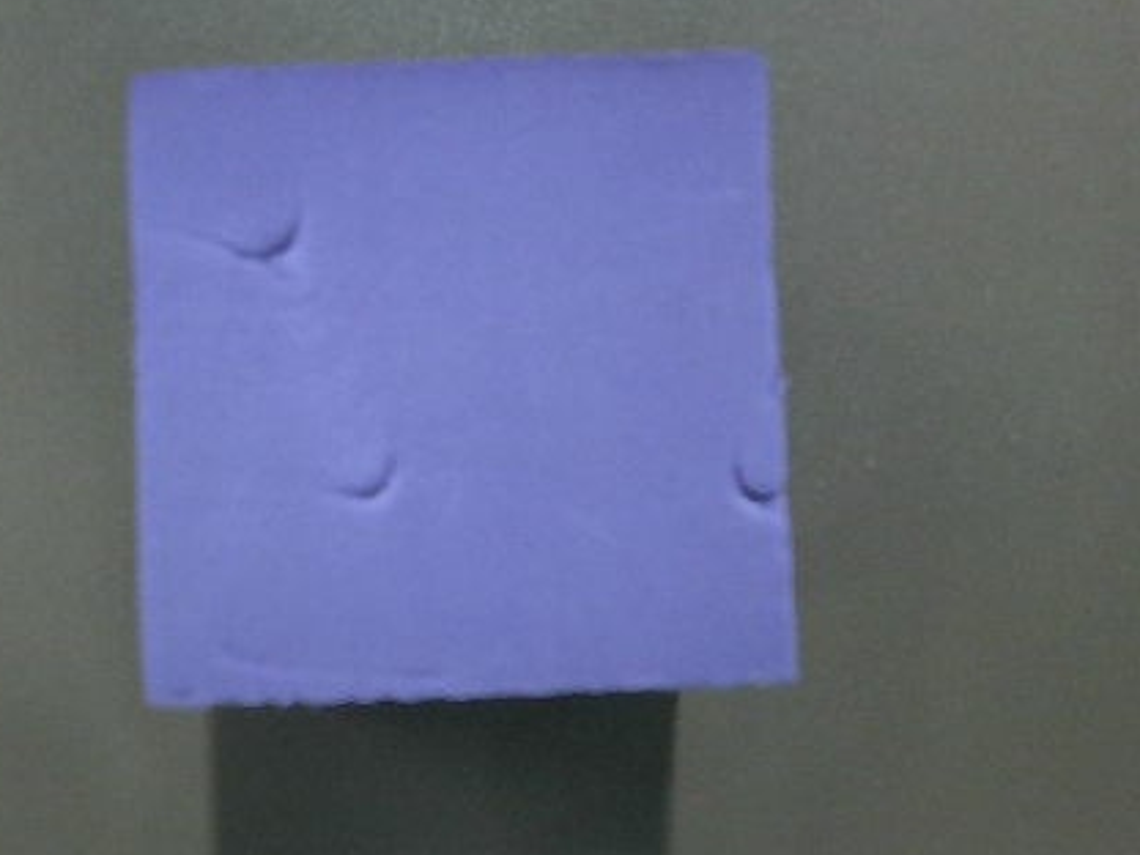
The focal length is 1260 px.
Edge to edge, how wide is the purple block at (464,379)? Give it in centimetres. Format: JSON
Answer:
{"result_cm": 6.0}
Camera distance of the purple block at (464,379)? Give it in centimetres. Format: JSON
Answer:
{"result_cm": 11.8}
